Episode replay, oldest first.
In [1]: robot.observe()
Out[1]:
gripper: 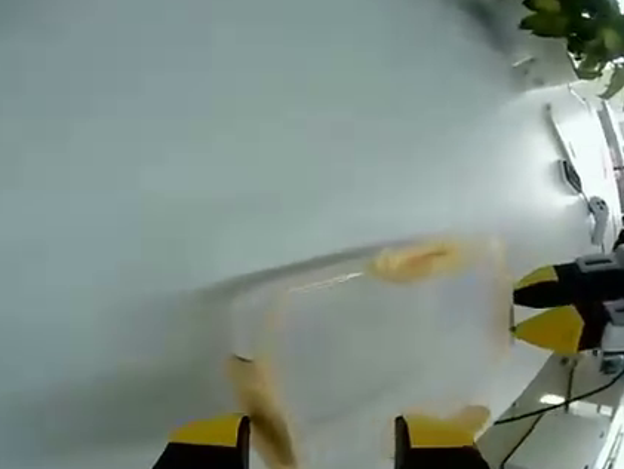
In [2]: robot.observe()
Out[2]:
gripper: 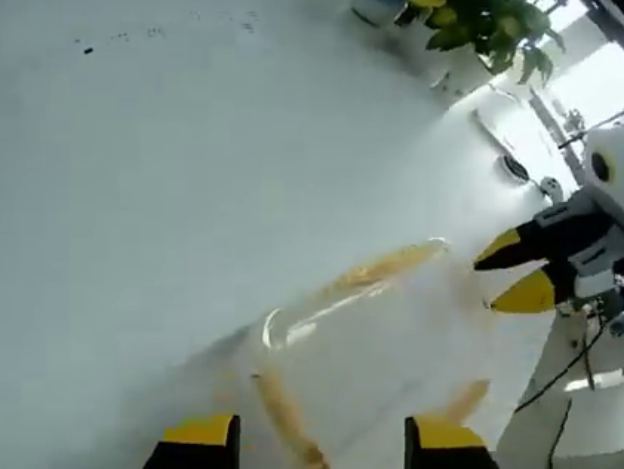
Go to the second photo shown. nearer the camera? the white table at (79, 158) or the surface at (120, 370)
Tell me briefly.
Closer: the surface at (120, 370)
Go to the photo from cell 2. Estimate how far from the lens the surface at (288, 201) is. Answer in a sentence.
It's roughly 27.7 cm from the lens.
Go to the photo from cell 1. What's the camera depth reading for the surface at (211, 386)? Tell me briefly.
Somewhere near 16.8 cm.
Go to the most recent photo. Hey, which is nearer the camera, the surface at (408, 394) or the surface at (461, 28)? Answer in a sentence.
The surface at (408, 394) is the nearer one.
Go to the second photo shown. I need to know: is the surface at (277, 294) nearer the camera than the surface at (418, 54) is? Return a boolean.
True
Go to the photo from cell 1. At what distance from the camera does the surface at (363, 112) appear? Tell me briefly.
Close to 24.2 cm.
